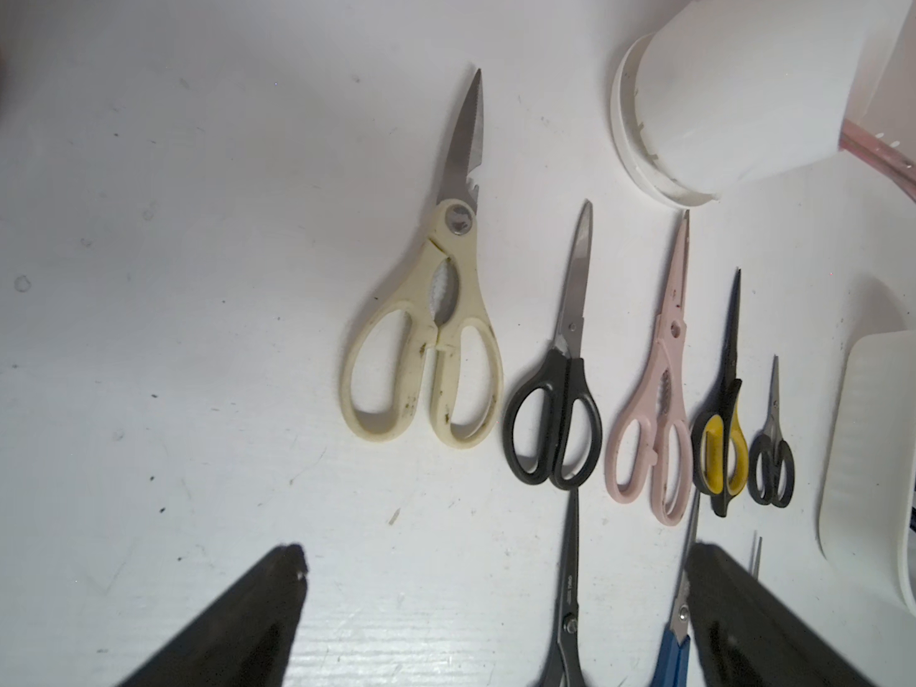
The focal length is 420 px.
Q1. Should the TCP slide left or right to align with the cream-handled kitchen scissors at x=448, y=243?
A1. left

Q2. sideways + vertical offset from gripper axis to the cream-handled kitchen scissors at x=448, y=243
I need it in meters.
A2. 0.026 left, 0.025 up

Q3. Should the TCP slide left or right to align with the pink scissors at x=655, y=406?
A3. right

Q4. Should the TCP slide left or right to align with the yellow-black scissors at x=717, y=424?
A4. right

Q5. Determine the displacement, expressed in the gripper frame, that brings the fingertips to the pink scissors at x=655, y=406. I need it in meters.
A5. 0.108 right, 0.088 down, 0.170 forward

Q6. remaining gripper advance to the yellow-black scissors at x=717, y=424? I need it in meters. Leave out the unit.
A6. 0.184

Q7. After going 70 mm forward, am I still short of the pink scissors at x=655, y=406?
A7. Yes

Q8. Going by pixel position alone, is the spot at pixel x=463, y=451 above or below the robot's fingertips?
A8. Above

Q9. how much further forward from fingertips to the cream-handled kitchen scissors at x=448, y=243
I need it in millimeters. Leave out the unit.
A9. 151

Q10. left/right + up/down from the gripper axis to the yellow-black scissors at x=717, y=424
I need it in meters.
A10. 0.163 right, 0.114 down

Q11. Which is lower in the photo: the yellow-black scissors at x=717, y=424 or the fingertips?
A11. The fingertips

